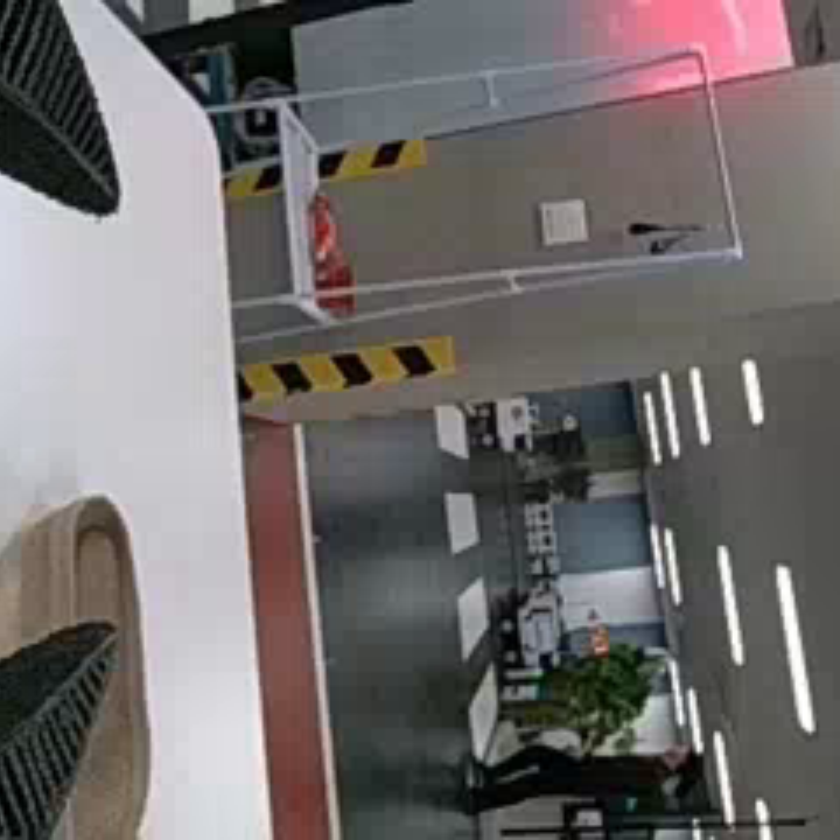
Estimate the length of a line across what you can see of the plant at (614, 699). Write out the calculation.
Actual span ~ 115.4 cm
Opposite edges: (557, 722), (648, 686)
Span in pixels = sqrt((648 - 557)**2 + (722 - 686)**2) = 98 px
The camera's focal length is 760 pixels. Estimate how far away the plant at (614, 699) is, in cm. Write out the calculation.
Depth = focal length * actual span / span in pixels = 760 * 115.4 / 98 = 894.9 cm
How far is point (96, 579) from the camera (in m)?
0.39
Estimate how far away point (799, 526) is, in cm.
551.3
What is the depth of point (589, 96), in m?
2.23
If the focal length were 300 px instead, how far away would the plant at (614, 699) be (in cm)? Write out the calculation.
Depth = focal length * actual span / span in pixels = 300 * 115.4 / 98 = 353.3 cm
